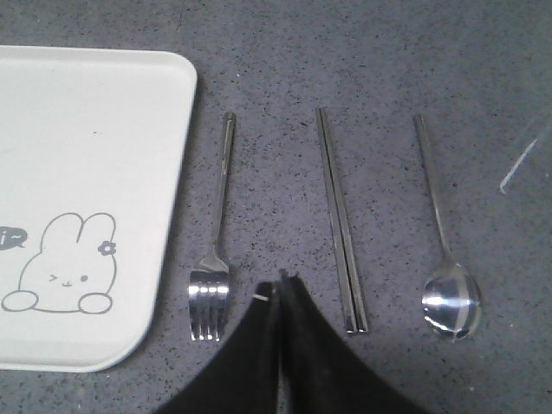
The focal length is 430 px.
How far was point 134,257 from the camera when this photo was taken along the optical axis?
285mm

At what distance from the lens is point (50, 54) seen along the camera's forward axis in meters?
0.379

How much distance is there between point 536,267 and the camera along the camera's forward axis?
0.289m

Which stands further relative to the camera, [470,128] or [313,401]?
[470,128]

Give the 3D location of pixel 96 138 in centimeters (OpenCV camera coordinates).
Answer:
(-14.2, -5.5, 33.8)

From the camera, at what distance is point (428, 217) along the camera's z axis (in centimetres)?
30.7

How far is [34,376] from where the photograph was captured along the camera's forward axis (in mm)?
247

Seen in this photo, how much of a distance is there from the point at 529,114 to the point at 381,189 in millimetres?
155

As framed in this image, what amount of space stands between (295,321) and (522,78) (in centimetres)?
39.2

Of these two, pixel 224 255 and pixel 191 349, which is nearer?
pixel 191 349

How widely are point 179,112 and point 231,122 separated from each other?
45 mm

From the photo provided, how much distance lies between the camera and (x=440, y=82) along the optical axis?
381 millimetres

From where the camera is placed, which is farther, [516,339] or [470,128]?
[470,128]

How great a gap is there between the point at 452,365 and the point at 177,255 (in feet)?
0.602

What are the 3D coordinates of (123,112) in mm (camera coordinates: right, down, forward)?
(-126, -79, 353)

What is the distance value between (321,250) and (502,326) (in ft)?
0.390

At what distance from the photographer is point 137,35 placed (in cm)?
40.6

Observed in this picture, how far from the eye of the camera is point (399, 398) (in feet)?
0.212

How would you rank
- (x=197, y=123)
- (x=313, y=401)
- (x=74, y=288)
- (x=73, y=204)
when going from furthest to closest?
(x=197, y=123), (x=73, y=204), (x=74, y=288), (x=313, y=401)

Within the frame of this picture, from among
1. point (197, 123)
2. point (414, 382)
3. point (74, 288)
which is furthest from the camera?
point (197, 123)

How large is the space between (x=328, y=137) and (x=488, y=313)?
0.168 metres

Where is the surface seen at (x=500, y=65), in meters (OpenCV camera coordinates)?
(0.206, -0.130, 0.394)

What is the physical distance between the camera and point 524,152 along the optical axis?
34.0 cm
